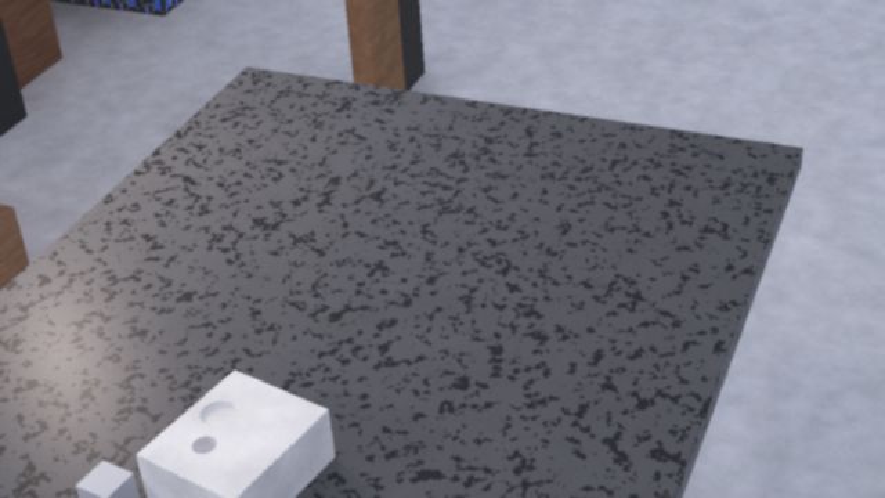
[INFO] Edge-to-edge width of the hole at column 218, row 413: 3.3 cm
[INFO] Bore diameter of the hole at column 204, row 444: 2.2 cm
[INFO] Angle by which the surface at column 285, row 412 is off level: 0°
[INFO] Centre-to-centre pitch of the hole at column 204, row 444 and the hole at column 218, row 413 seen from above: 3.9 cm
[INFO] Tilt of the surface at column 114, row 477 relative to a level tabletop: 1°
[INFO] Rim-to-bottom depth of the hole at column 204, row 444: 0.9 cm
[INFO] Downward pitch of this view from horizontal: 35°
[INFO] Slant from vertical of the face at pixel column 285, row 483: 0°
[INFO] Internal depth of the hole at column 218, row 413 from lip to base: 0.4 cm
